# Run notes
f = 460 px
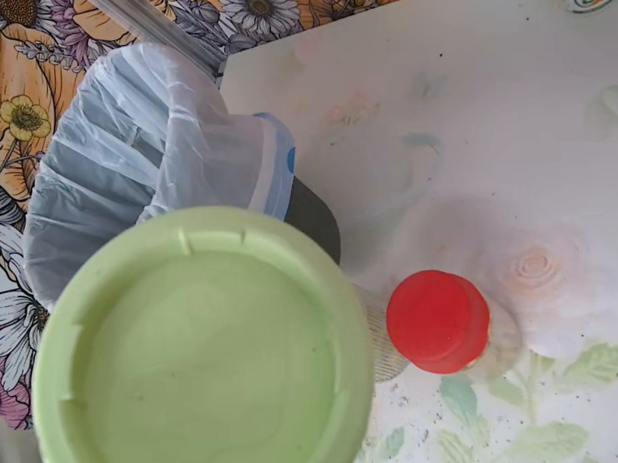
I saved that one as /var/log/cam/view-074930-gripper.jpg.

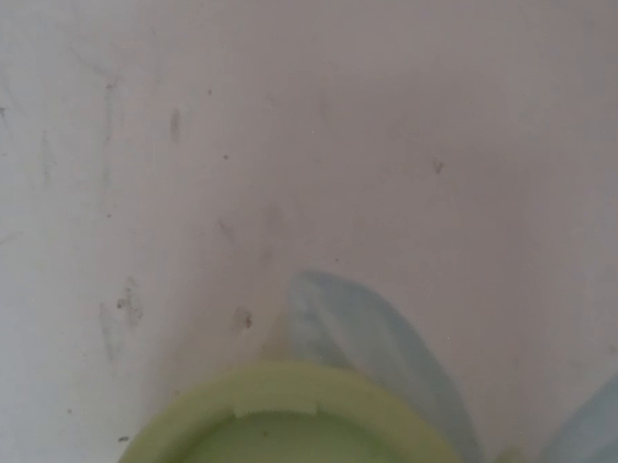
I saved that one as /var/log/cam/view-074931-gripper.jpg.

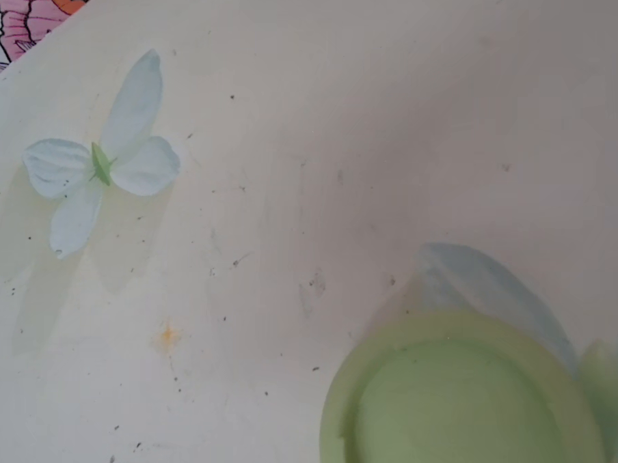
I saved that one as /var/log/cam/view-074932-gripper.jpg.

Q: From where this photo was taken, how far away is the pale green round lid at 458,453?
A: 5.6 in
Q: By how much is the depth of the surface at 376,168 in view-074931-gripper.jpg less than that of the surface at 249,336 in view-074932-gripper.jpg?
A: 3.2 in
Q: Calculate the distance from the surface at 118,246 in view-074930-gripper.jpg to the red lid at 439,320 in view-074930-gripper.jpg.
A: 10.6 in
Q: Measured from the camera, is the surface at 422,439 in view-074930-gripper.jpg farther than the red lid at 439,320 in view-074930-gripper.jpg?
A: Yes
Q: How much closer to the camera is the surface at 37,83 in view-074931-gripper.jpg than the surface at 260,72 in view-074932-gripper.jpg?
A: 4.3 in
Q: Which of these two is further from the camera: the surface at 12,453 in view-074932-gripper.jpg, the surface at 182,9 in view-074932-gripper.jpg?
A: The surface at 182,9 in view-074932-gripper.jpg
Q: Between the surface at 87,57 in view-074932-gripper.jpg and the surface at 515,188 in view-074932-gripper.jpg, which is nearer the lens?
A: The surface at 515,188 in view-074932-gripper.jpg
